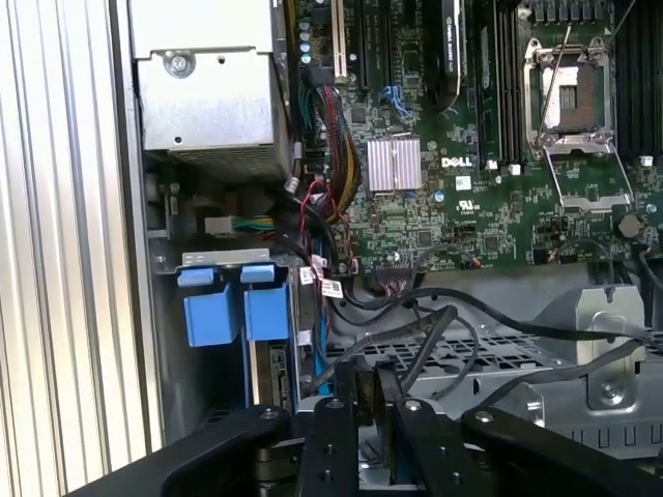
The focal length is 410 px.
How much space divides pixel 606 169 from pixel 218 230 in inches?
13.11

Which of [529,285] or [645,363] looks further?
[529,285]

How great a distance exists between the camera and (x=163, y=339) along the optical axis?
0.696ft

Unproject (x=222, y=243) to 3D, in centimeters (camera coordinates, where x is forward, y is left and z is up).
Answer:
(26.4, 7.0, 0.7)

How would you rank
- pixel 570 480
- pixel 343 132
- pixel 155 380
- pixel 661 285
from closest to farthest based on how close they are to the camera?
pixel 570 480, pixel 155 380, pixel 343 132, pixel 661 285

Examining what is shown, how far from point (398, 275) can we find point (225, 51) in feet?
0.717

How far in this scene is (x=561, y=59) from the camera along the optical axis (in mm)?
347

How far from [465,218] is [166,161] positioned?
9.63 inches

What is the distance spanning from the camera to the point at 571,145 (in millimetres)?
345

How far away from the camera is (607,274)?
367mm

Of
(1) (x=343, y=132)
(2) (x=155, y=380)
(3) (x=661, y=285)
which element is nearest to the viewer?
(2) (x=155, y=380)

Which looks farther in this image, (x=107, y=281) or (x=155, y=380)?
(x=107, y=281)

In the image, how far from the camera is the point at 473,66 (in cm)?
33.8

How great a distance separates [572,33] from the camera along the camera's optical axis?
0.347m

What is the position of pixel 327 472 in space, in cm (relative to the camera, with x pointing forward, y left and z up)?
(8.0, 0.1, -4.3)

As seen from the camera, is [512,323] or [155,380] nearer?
[155,380]

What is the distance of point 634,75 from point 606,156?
0.237 ft

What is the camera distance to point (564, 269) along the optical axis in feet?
1.213

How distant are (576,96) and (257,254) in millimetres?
317

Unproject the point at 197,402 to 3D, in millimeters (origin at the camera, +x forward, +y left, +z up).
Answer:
(265, 87, -96)

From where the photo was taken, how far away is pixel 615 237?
0.359 meters

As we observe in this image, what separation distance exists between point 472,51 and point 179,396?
339mm

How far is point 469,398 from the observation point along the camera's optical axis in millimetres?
276
